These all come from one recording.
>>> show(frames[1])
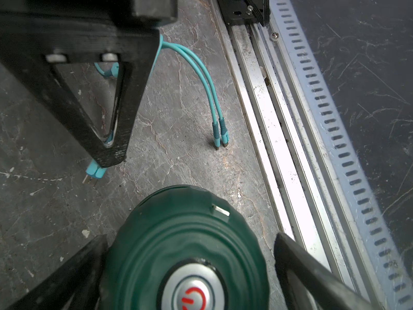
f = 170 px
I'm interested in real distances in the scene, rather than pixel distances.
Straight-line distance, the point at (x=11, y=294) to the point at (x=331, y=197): 33.4 centimeters.
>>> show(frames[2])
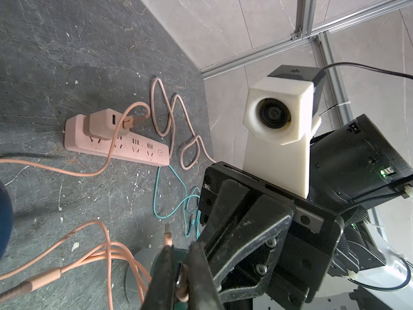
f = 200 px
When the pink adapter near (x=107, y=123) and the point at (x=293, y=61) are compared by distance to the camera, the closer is the pink adapter near (x=107, y=123).
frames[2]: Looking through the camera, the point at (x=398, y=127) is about 69.8 centimeters away.
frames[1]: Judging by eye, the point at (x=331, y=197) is 22.2 centimeters from the camera.
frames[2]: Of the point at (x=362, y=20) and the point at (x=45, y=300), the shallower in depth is the point at (x=45, y=300).
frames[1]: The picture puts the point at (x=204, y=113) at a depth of 21.2 centimeters.
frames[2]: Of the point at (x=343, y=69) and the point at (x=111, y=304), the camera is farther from the point at (x=343, y=69).
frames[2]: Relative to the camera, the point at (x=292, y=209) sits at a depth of 14.1 centimeters.
